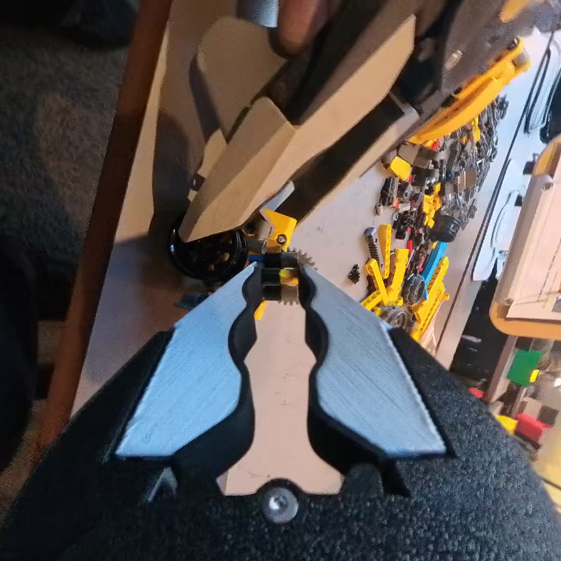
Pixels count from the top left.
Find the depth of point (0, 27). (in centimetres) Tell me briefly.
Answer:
The camera is separated from point (0, 27) by 55.9cm.
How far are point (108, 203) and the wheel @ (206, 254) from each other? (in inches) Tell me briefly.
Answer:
Measured in 3D, the distance from point (108, 203) to the wheel @ (206, 254) is 1.9in.
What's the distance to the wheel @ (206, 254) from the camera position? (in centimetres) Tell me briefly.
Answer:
In camera coordinates, the wheel @ (206, 254) has a depth of 13.7cm.
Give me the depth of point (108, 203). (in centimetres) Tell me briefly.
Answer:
The estimated depth of point (108, 203) from the camera is 14.1cm.
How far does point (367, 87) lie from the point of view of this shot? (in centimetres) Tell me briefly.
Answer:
The estimated depth of point (367, 87) from the camera is 10.2cm.
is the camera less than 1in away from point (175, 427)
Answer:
No
